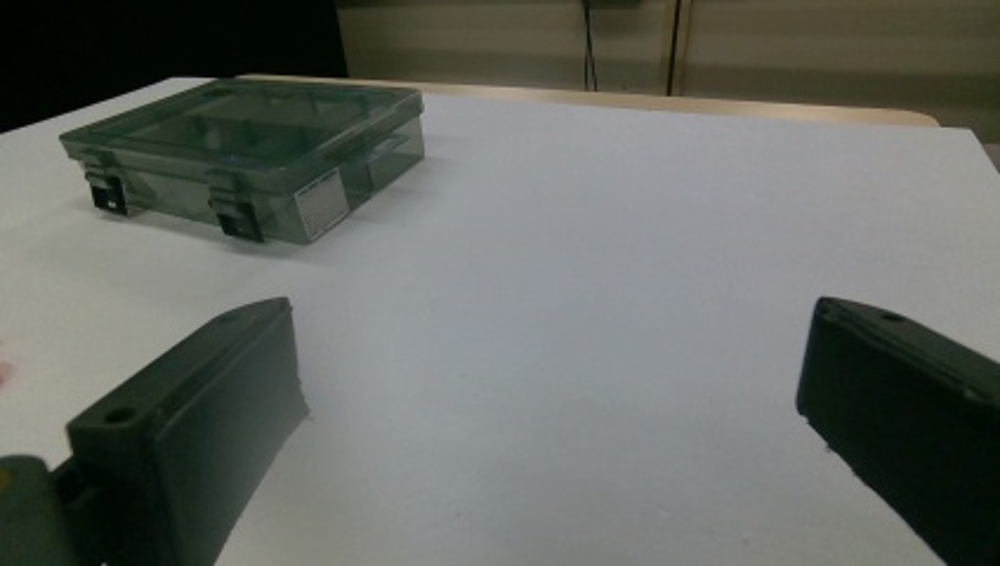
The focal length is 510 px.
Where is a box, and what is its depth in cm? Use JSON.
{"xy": [251, 156], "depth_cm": 27.1}
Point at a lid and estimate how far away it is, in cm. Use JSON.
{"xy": [237, 123], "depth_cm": 33.9}
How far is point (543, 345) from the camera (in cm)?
20.3
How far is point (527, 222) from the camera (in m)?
0.280
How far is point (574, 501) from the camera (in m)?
0.150
